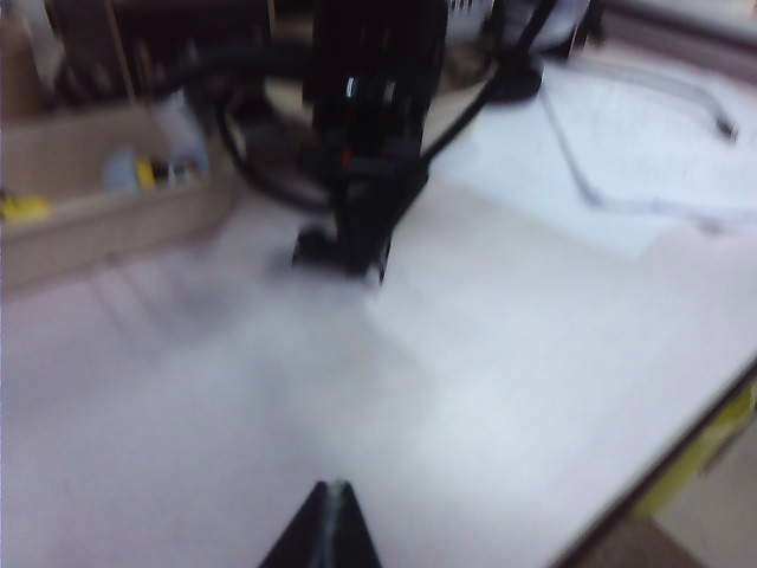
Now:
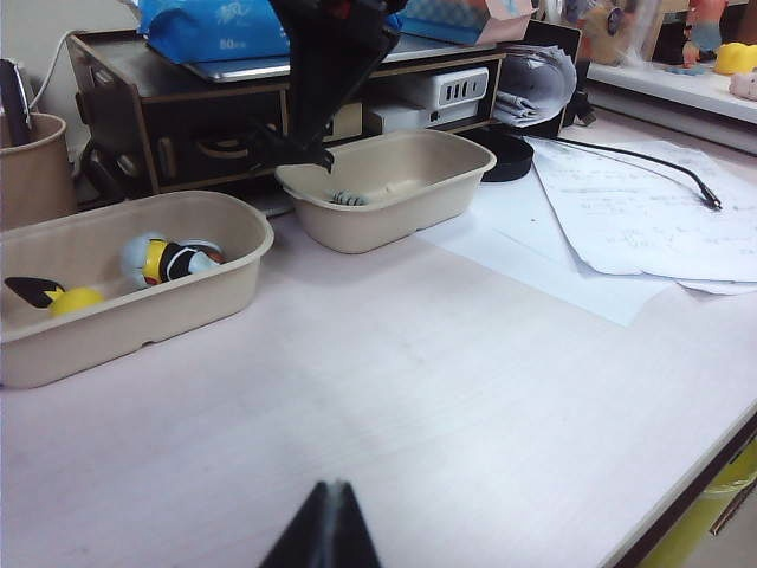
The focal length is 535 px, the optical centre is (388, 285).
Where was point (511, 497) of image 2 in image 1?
[510, 433]
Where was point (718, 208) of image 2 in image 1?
[734, 140]
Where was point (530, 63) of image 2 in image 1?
out of view
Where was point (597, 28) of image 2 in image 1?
out of view
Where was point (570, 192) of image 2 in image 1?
[580, 119]
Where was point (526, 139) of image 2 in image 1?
[536, 63]
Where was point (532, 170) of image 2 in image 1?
[541, 97]
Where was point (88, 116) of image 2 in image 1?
[58, 21]
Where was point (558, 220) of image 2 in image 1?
[567, 150]
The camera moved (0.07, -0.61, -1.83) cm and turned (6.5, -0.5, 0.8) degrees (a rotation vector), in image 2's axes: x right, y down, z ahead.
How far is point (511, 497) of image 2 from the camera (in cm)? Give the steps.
Same point in image 1: (510, 433)
Lens distortion: small
Without the rotation = (510, 433) rotated by (-6.5, 0.5, -0.8) degrees = (522, 499)
Parallax in x = 522 - 511 = 11 px
Pixels from centre = 522 - 388 = 134 px
Depth = (focal length * move right - pixels from centre * move ahead) / parallax = (535 * 0.07 - 134 * (-1.83)) / 11 = (37.45 - (-245.22)) / 11 = 282.67 / 11 = 25.7 cm
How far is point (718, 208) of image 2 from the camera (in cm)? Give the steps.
Same point in image 1: (734, 140)
Lens distortion: small
Without the rotation = (734, 140) rotated by (-6.5, 0.5, -0.8) degrees = (731, 198)
Parallax in x = 731 - 718 = 13 px
Pixels from centre = 731 - 388 = 343 px
Depth = (focal length * move right - pixels from centre * move ahead) / parallax = (535 * 0.07 - 343 * (-1.83)) / 13 = (37.45 - (-627.69)) / 13 = 665.14 / 13 = 51.2 cm
